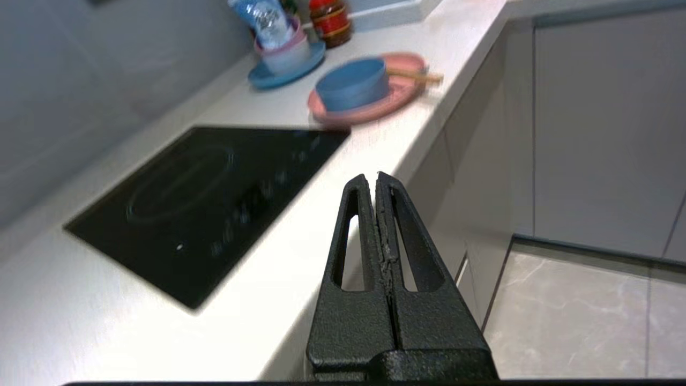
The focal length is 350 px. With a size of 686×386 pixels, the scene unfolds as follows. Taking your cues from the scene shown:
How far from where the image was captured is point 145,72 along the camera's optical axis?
0.78m

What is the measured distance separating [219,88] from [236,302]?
716 millimetres

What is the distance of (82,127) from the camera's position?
70.4cm

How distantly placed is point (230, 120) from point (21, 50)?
365 mm

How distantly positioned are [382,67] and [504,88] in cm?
48.2

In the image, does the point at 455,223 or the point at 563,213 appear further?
the point at 563,213

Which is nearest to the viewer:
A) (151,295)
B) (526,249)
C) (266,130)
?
(151,295)

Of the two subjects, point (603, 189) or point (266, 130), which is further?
point (603, 189)

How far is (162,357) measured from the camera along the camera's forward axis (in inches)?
11.79

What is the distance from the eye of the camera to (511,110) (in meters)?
0.87

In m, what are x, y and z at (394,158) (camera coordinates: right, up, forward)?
(0.063, 0.046, 0.411)

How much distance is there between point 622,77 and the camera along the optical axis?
2.308ft

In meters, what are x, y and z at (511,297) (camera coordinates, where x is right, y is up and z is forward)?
(0.532, -0.312, 1.087)

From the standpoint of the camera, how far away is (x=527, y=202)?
1.05 metres

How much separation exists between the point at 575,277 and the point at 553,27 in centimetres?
74.0

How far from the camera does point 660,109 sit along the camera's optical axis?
0.71 metres

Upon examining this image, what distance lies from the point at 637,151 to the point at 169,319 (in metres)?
0.98

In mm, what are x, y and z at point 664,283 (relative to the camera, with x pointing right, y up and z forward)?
(886, -234, 949)

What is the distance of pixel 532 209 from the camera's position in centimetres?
106.4

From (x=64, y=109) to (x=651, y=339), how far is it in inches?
56.37

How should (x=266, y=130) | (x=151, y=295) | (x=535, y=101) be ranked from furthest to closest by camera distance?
(x=535, y=101) > (x=266, y=130) > (x=151, y=295)

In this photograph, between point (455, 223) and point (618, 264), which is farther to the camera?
point (618, 264)

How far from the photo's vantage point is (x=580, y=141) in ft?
2.75
